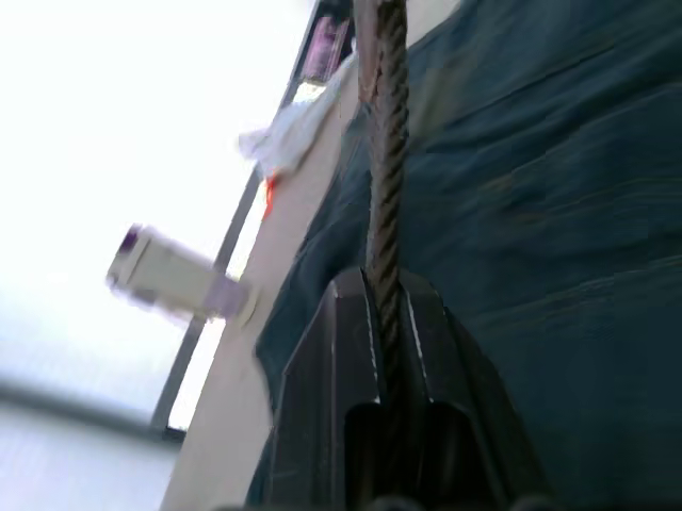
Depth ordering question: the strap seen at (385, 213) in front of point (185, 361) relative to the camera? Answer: yes
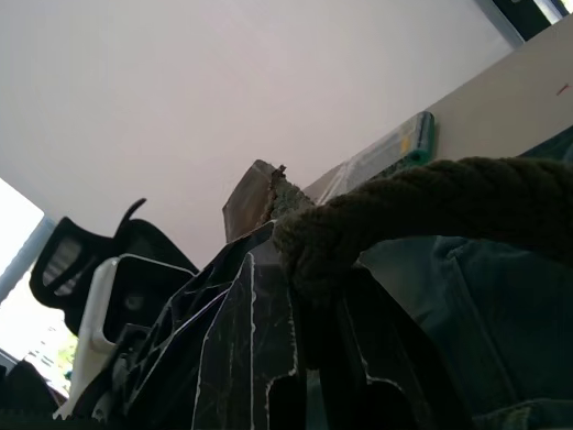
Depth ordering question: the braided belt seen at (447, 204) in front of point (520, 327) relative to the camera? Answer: yes
